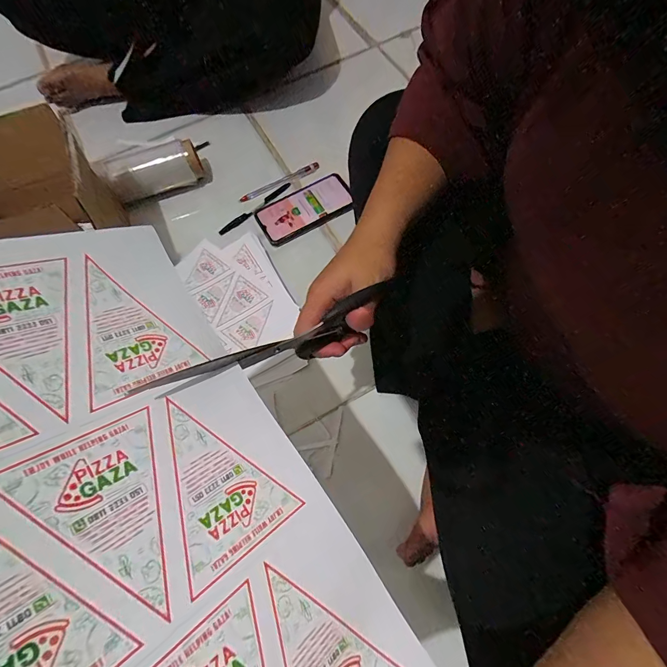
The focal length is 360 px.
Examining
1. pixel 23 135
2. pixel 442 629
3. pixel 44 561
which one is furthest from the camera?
pixel 23 135

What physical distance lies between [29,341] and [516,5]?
385 mm

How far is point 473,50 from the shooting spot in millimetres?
290

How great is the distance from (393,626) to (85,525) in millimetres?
152

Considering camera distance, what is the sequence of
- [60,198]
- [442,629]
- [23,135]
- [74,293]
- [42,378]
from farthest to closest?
1. [60,198]
2. [23,135]
3. [442,629]
4. [74,293]
5. [42,378]

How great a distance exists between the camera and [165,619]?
143mm

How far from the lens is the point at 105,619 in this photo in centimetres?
13.5

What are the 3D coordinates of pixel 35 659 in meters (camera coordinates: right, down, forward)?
(-0.100, 0.110, 0.122)

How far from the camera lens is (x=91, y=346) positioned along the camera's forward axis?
0.590ft

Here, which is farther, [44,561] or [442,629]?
[442,629]

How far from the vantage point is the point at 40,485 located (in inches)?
5.67

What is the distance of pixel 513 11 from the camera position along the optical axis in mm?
271

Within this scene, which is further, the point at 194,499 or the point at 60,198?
the point at 60,198

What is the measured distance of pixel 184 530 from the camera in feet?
0.528

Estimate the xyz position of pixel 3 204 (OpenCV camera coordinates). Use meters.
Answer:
(-0.485, -0.190, 0.532)

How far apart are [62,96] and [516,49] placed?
80.5 centimetres

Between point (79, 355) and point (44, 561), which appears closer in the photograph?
point (44, 561)

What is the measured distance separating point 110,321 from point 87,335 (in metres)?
0.013

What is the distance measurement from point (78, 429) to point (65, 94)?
82.7cm

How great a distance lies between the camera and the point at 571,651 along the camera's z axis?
0.191m

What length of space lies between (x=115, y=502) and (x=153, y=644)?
0.055 m

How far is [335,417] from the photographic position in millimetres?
489

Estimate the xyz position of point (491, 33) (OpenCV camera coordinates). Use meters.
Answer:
(0.123, -0.234, 0.282)
